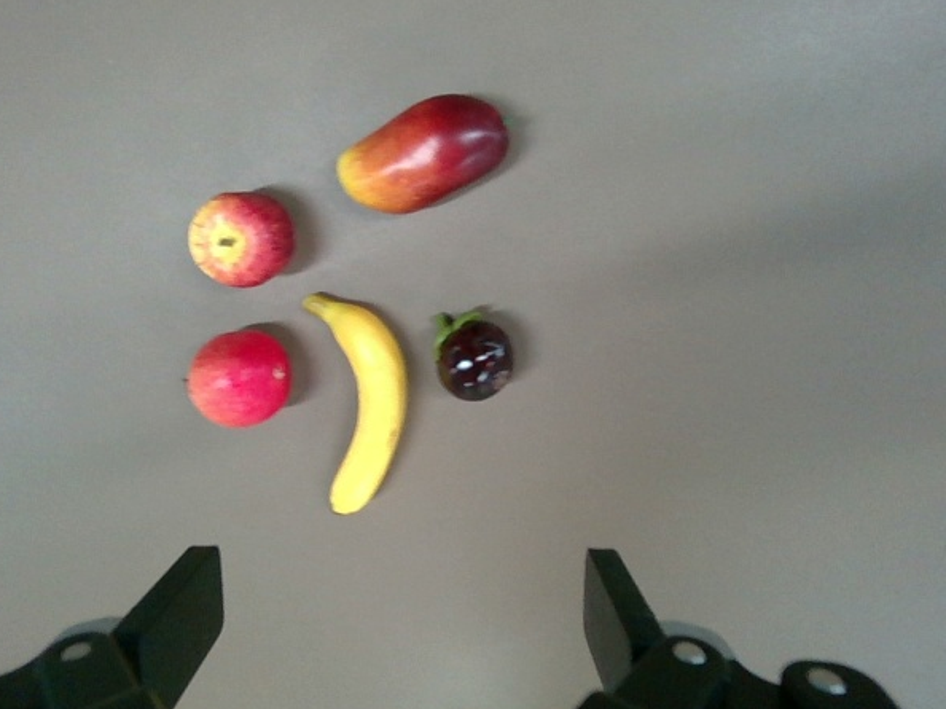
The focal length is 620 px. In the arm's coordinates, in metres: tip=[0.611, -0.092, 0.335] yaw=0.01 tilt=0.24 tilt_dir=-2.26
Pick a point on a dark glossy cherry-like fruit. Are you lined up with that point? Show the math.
Dark glossy cherry-like fruit: pixel (473, 348)
Where the gripper would land: (491, 321)
Error right in the picture ≈ -0.012 m
Error up in the picture ≈ -0.016 m
Picture right, in the arm's axes = (cos(yaw), sin(yaw)) = (cos(0.01), sin(0.01)) = (1.000, 0.010)
Picture up, in the arm's axes = (-sin(yaw), cos(yaw)) = (-0.010, 1.000)
Move = error right × picture right + error up × picture up = -0.012 × (1.000, 0.010) + (-0.016) × (-0.010, 1.000) = (-0.012, -0.016) m
Target = tip + move = (0.611, -0.092) + (-0.012, -0.016) = (0.599, -0.108) m
Distance to move = √((-0.012)² + (-0.016)²) = 0.02000 m
Lined up (within 0.02 m)? 0.02000 ≥ 0.02, so no
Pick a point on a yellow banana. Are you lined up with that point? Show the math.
Yellow banana: pixel (367, 341)
Where the gripper would land: (491, 321)
Error right in the picture ≈ -0.095 m
Error up in the picture ≈ -0.016 m
Picture right, in the arm's axes = (cos(yaw), sin(yaw)) = (cos(0.01), sin(0.01)) = (1.000, 0.010)
Picture up, in the arm's axes = (-sin(yaw), cos(yaw)) = (-0.010, 1.000)
Move = error right × picture right + error up × picture up = -0.095 × (1.000, 0.010) + (-0.016) × (-0.010, 1.000) = (-0.095, -0.017) m
Target = tip + move = (0.611, -0.092) + (-0.095, -0.017) = (0.516, -0.109) m
Distance to move = √((-0.095)² + (-0.017)²) = 0.097 m
Lined up (within 0.02 m)? 0.097 ≥ 0.02, so no
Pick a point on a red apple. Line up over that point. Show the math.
Red apple: pixel (239, 373)
Where the gripper would land: (491, 321)
Error right in the picture ≈ -0.187 m
Error up in the picture ≈ -0.035 m
Picture right, in the arm's axes = (cos(yaw), sin(yaw)) = (cos(0.01), sin(0.01)) = (1.000, 0.010)
Picture up, in the arm's axes = (-sin(yaw), cos(yaw)) = (-0.010, 1.000)
Move = error right × picture right + error up × picture up = -0.187 × (1.000, 0.010) + (-0.035) × (-0.010, 1.000) = (-0.187, -0.037) m
Target = tip + move = (0.611, -0.092) + (-0.187, -0.037) = (0.424, -0.129) m
Distance to move = √((-0.187)² + (-0.037)²) = 0.191 m
Lined up already (within 0.02 m)? 0.191 ≥ 0.02, so no
